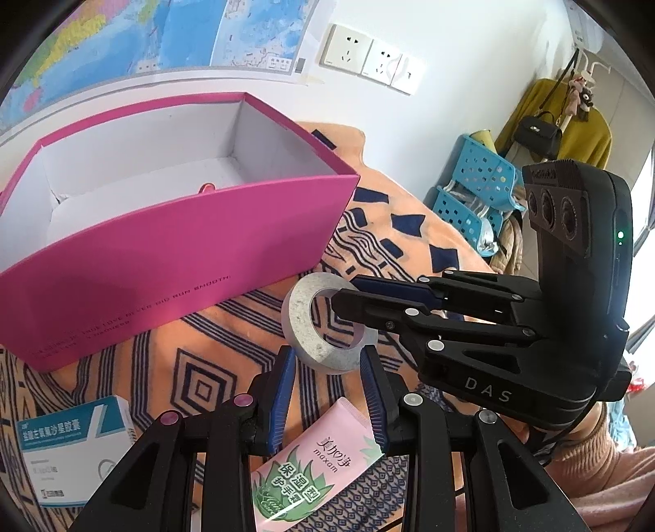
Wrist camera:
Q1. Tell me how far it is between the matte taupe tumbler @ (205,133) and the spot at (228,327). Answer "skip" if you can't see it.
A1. skip

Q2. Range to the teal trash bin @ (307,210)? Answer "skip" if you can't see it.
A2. skip

